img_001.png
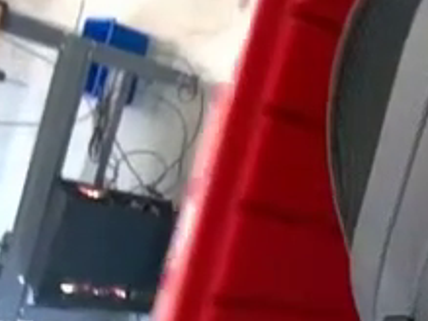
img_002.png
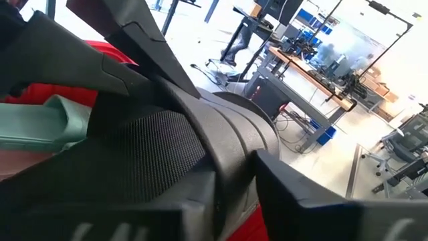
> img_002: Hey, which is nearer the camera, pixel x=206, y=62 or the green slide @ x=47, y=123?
The green slide @ x=47, y=123.
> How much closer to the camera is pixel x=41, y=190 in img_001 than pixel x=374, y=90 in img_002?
106.8 centimetres.
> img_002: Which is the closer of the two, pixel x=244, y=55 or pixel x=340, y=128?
Pixel x=244, y=55.
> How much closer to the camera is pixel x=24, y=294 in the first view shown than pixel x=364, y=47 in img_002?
79.5 centimetres.
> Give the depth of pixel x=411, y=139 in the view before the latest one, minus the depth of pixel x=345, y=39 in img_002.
-347.8 centimetres.
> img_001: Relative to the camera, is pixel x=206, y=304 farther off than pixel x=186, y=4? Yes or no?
No.
